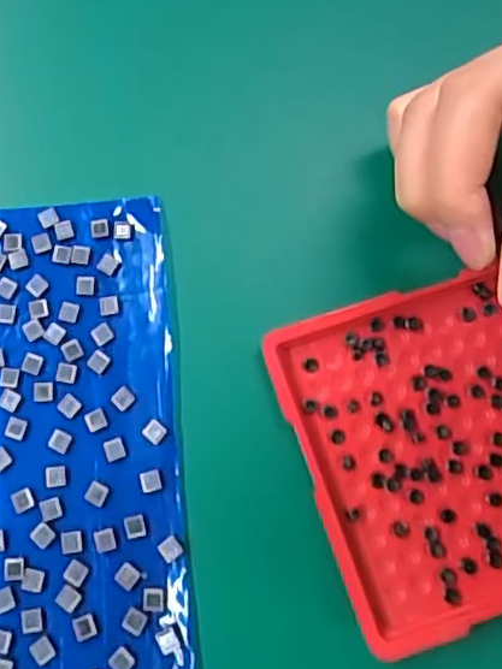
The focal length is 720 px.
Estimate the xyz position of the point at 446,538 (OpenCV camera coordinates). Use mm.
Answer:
(59, 62, 246)

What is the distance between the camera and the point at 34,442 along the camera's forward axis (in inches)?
9.38

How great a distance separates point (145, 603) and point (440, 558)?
92mm

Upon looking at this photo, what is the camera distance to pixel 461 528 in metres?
0.247

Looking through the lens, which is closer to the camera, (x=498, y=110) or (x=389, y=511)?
(x=498, y=110)

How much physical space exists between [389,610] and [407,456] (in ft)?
0.150

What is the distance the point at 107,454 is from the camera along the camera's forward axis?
23.9 cm

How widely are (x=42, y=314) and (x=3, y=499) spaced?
0.061 metres

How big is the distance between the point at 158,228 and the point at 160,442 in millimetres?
73

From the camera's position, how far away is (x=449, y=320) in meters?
0.255

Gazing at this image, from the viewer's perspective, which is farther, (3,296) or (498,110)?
(3,296)

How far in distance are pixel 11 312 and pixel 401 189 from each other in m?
0.135

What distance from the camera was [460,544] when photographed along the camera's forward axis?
24.6 cm

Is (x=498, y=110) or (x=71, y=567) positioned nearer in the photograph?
(x=498, y=110)

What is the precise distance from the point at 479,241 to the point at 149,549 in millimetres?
135

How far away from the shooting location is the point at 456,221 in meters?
0.197

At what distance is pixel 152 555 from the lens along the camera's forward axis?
23.6cm

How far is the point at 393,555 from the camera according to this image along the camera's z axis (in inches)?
9.57

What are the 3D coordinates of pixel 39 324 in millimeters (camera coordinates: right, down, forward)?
(-73, -4, 243)

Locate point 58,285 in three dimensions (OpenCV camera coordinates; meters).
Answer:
(-0.067, -0.017, 0.246)

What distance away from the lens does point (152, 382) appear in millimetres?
243
